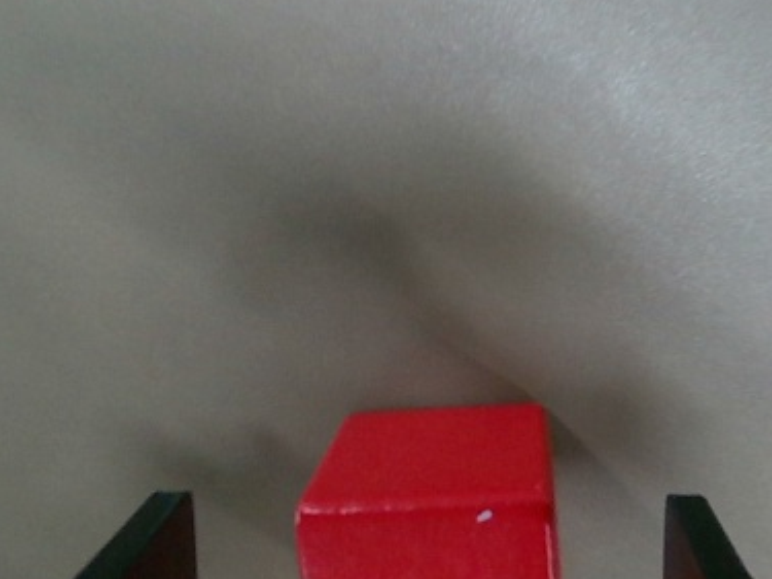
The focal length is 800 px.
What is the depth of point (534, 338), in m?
0.19
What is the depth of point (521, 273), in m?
0.19
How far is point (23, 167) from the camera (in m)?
0.19
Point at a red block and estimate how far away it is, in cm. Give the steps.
Location: (427, 532)
Edge pixels: (300, 563), (557, 549)
Size in pixels = √((557 - 300)² + (563 - 549)²) = 257 px
Actual size ≈ 4.9 cm
Distance from the camera = focal length · actual size / size in pixels = 800 · 4.9 / 257 = 15.3 cm
